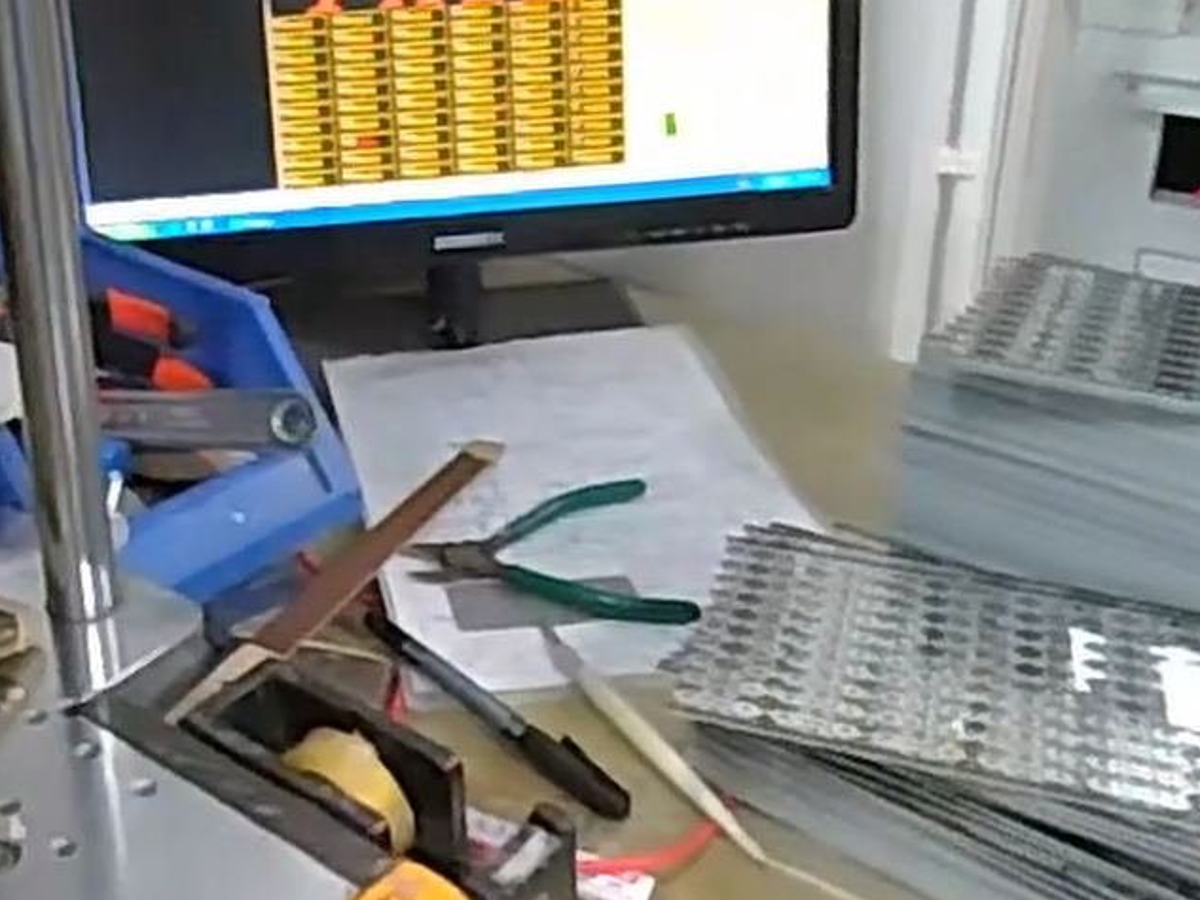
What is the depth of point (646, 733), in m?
0.578
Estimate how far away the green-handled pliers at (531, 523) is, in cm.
69.2
